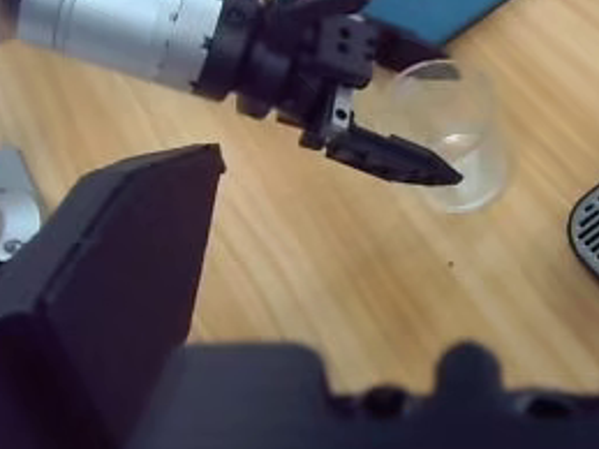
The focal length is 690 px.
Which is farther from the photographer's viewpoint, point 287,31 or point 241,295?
point 241,295

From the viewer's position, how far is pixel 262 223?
0.531m

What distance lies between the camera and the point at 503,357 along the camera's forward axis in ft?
1.377

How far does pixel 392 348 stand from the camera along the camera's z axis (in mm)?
452

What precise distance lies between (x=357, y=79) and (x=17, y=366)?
286 millimetres

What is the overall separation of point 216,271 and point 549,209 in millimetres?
244

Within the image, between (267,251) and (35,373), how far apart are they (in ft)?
1.424

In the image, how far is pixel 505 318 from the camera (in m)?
0.429

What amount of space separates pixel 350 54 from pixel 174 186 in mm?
251

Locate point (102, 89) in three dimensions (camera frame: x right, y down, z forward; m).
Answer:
(-0.168, -0.120, 0.654)

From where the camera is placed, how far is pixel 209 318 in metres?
0.516

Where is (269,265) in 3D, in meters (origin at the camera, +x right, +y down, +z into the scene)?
(-0.020, 0.029, 0.515)

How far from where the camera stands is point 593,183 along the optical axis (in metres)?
0.439

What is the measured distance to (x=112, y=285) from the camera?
0.309 ft

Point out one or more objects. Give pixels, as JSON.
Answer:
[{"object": "clear glass", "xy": [459, 135]}]

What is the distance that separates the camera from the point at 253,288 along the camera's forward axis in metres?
0.511
